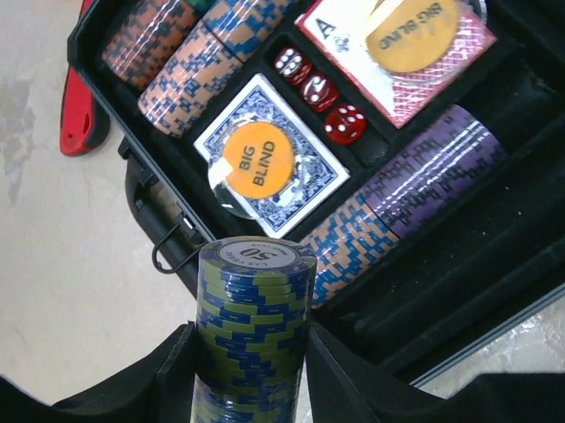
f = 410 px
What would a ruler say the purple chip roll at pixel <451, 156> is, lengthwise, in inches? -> around 2.6 inches
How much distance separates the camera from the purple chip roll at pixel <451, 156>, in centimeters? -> around 20.9 centimeters
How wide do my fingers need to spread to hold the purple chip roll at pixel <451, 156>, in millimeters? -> around 38 millimeters
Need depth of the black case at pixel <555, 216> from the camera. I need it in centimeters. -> around 22.3 centimeters
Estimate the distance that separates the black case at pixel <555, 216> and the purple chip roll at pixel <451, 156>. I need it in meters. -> around 0.072 meters
